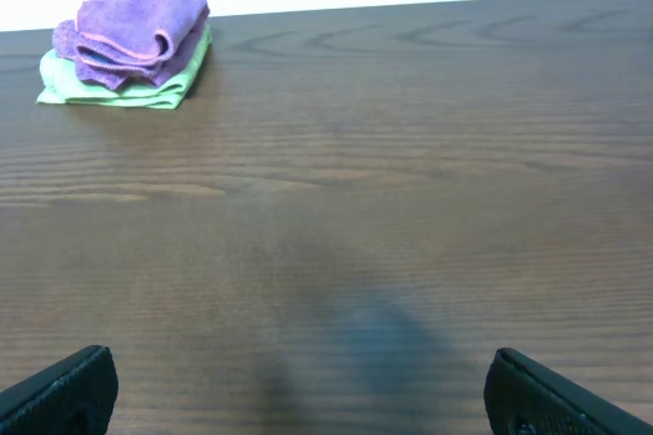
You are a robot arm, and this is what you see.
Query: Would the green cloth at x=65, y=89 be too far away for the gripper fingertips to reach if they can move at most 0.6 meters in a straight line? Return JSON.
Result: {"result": false}
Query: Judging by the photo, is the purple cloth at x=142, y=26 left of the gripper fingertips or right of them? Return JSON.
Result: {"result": "left"}
